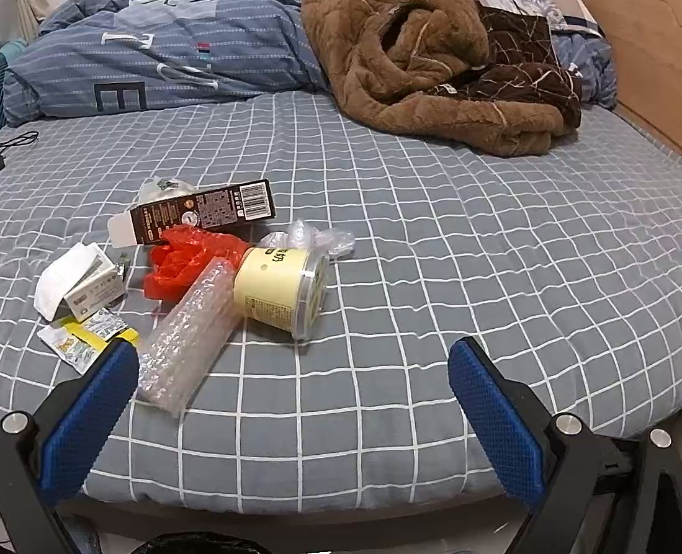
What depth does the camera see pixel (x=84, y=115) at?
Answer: The depth of pixel (x=84, y=115) is 80.0 centimetres.
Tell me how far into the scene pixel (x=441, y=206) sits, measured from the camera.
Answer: Seen from the camera, pixel (x=441, y=206) lies at a depth of 52.3 centimetres.
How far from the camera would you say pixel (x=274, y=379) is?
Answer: Pixel (x=274, y=379) is at a depth of 31.9 centimetres.
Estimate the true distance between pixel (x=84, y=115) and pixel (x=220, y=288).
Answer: A straight line from pixel (x=84, y=115) to pixel (x=220, y=288) would be 88.5 centimetres long.
